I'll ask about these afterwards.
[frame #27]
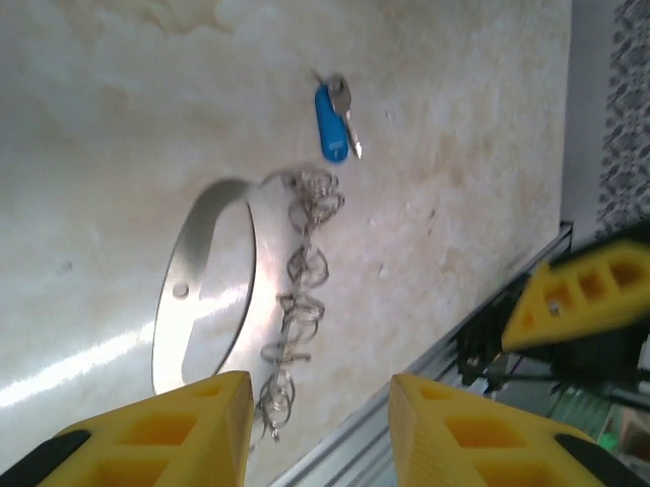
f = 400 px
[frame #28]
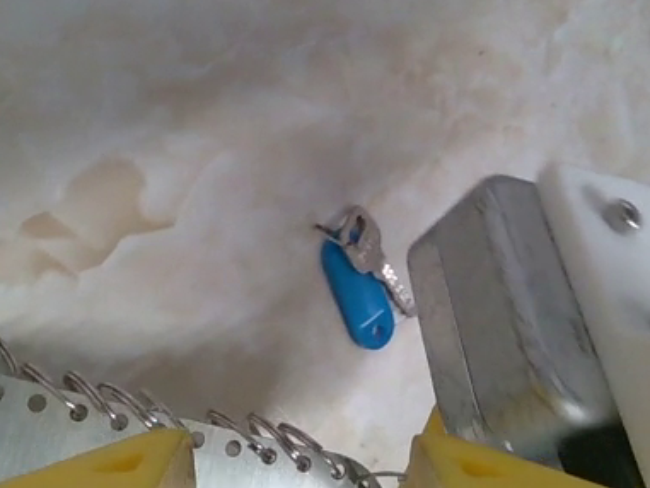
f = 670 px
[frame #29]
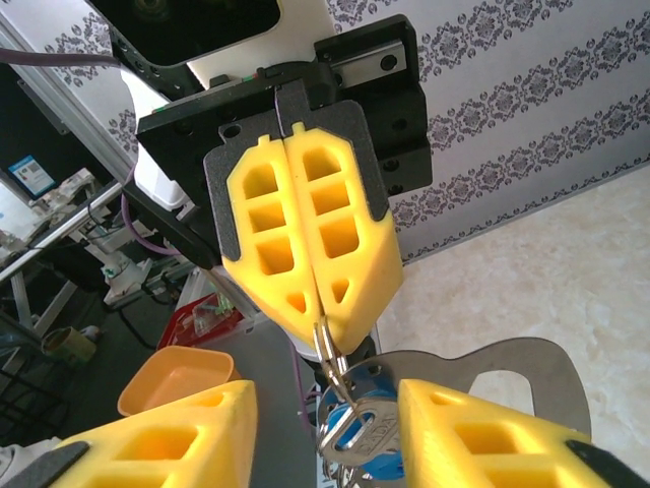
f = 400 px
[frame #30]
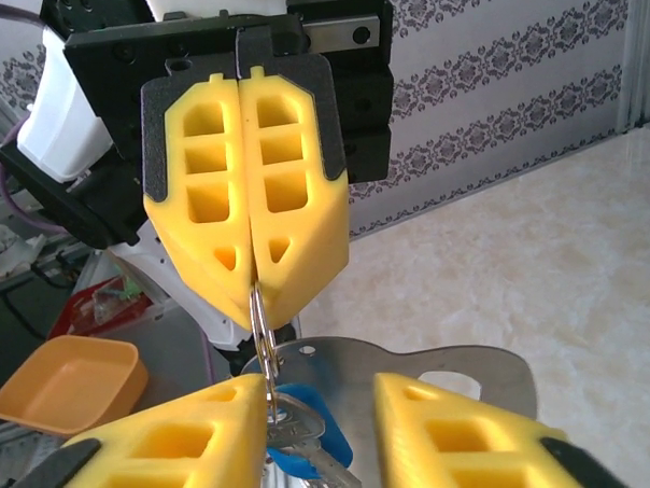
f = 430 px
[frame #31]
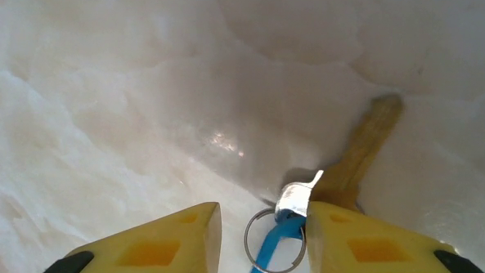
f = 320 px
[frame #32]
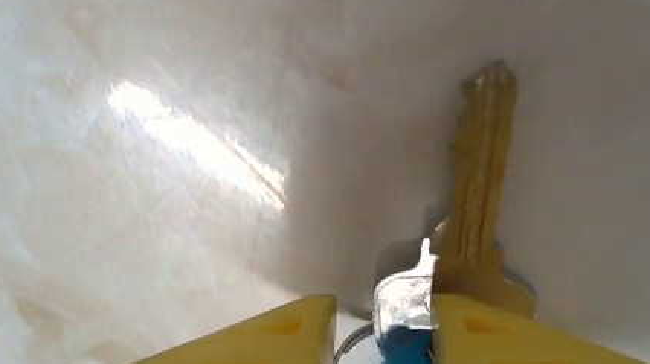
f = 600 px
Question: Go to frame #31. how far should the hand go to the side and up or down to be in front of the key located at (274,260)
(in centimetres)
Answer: 0.4 centimetres right, then 2.5 centimetres down

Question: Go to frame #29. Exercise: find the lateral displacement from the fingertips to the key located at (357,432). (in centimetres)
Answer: 0.9 centimetres right

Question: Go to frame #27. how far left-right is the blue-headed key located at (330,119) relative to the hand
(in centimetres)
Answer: 0.5 centimetres right

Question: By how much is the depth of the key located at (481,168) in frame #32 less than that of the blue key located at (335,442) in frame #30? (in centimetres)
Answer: 2.8 centimetres

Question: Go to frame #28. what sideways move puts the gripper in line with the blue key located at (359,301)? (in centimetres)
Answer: 2.1 centimetres right

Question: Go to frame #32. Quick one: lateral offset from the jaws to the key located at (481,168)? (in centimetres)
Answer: 1.4 centimetres right

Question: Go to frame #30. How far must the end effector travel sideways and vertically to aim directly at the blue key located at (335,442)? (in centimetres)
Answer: 0.4 centimetres right, then 2.7 centimetres down

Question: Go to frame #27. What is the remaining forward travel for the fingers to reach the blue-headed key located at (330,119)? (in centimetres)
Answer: 18.7 centimetres

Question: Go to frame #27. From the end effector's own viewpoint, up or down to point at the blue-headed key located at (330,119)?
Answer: up

